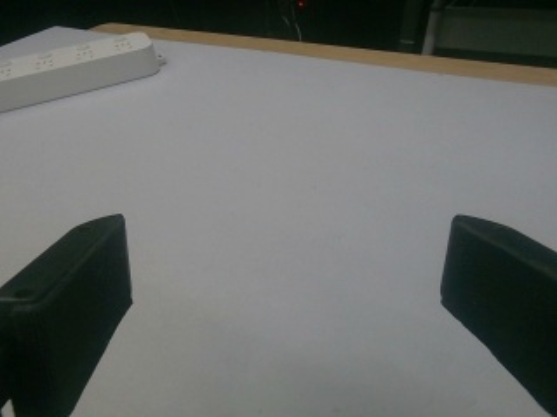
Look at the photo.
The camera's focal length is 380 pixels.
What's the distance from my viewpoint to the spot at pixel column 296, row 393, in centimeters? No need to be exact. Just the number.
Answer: 16
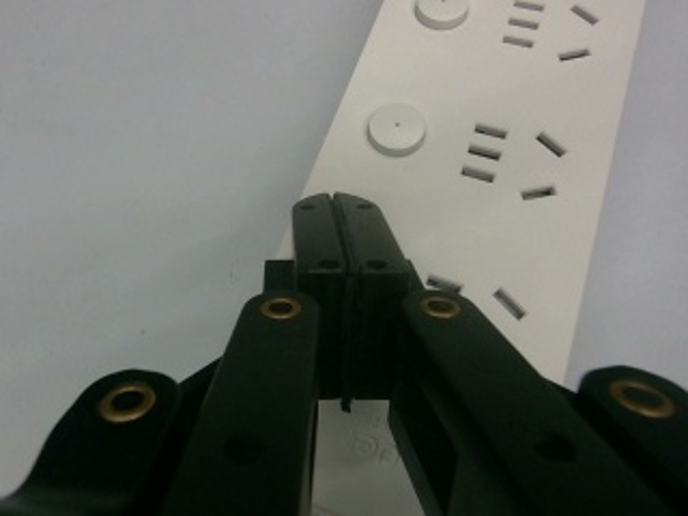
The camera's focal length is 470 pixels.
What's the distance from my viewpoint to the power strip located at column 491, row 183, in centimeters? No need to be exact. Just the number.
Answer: 12
